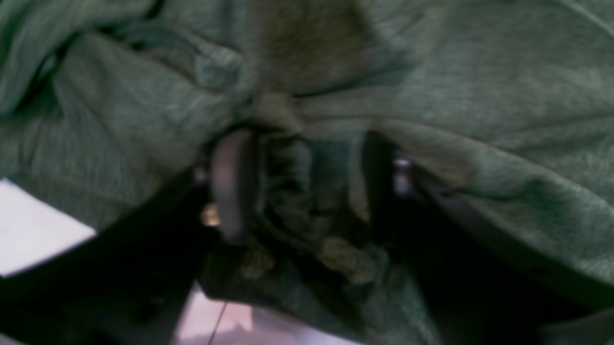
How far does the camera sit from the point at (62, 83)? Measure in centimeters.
about 11.1 cm
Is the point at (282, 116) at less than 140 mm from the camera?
yes
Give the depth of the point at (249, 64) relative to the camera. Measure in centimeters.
about 10.2 cm
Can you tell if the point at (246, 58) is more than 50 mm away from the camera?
yes
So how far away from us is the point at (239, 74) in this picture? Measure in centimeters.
about 10.3 cm
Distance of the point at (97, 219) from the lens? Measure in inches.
about 4.7 in
